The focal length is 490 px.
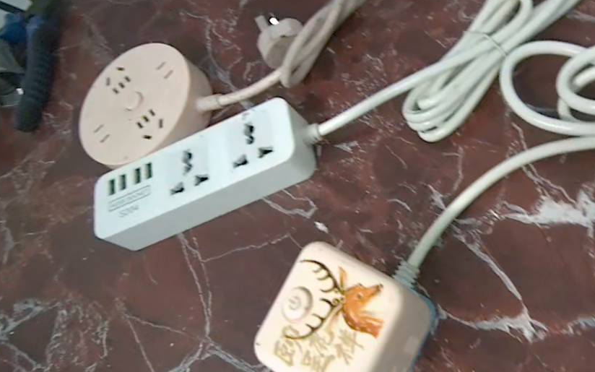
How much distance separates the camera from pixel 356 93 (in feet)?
1.193

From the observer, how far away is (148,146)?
1.306ft

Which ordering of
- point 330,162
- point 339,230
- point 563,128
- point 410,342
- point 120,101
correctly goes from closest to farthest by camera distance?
point 410,342 → point 563,128 → point 339,230 → point 330,162 → point 120,101

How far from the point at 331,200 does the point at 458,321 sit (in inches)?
4.63

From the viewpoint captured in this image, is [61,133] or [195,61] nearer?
[195,61]

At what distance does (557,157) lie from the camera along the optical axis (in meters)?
0.275

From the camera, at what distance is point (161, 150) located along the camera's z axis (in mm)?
389

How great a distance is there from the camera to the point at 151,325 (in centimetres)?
37.8

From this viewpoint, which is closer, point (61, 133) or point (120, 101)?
point (120, 101)

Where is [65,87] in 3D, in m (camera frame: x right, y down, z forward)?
(-0.205, -0.085, 0.521)

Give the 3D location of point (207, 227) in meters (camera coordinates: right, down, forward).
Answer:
(-0.061, 0.029, 0.385)

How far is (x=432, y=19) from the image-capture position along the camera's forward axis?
354 millimetres

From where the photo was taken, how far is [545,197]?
0.271 m

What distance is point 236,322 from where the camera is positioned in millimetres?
346

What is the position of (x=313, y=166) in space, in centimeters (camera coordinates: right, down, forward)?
(1.5, -1.3, 35.7)

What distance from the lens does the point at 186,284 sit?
376mm

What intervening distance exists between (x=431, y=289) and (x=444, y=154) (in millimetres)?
84

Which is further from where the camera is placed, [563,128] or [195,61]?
[195,61]

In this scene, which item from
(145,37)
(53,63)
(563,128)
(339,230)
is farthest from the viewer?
(53,63)

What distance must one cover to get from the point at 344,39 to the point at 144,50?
165mm

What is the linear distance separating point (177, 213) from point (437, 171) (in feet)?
0.601

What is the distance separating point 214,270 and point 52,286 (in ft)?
0.473

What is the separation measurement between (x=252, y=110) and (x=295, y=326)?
0.178 meters
